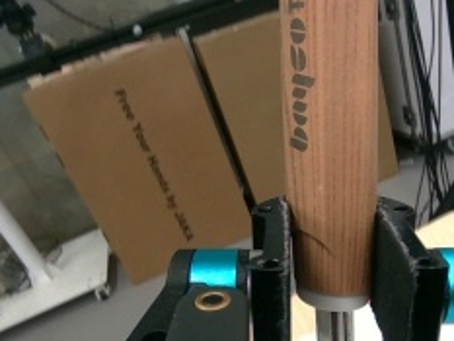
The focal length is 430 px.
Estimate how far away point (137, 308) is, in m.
1.835
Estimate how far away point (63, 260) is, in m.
2.280
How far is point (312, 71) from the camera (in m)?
0.086
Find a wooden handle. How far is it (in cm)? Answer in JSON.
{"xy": [328, 10], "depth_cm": 8.4}
